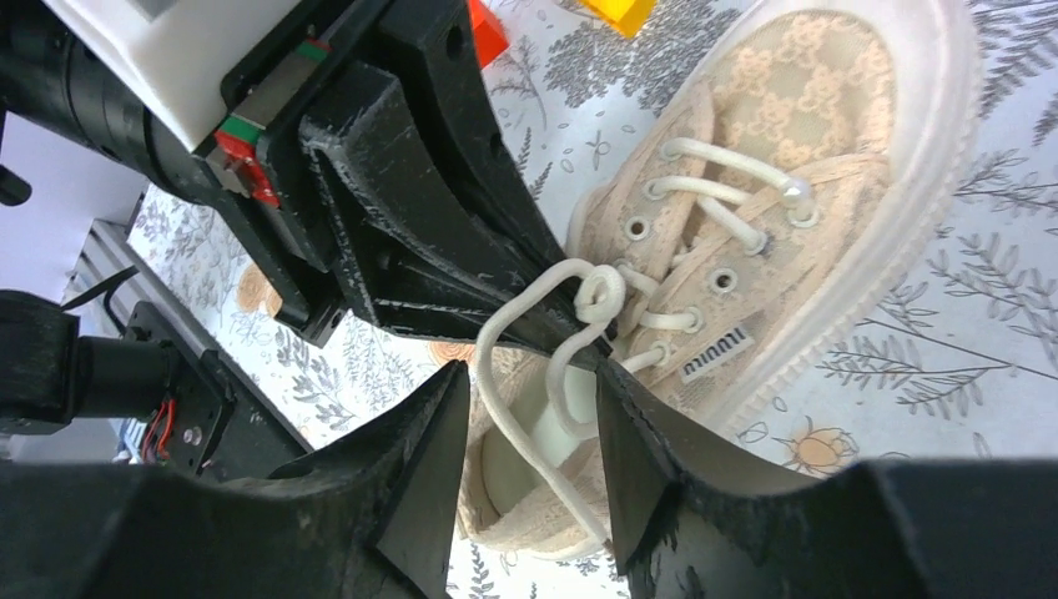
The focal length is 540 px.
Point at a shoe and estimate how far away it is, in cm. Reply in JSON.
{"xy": [761, 219], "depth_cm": 16.8}
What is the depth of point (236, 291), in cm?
43.0
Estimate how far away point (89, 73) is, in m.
0.14
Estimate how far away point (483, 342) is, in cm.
15.8
